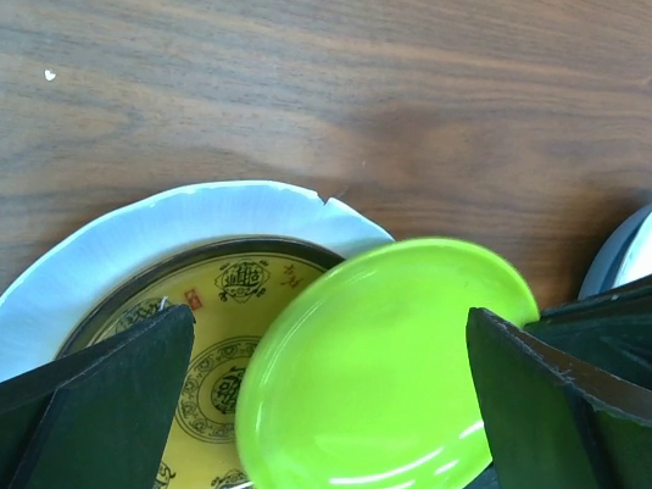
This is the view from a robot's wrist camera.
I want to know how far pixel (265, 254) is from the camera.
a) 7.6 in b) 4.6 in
a
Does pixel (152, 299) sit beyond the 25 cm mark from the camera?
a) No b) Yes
a
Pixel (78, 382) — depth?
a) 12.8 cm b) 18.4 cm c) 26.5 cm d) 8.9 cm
d
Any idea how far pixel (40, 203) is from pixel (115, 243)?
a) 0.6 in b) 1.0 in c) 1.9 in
c
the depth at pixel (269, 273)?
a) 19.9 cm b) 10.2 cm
a
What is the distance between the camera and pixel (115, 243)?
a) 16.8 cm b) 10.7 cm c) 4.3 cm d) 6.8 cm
a
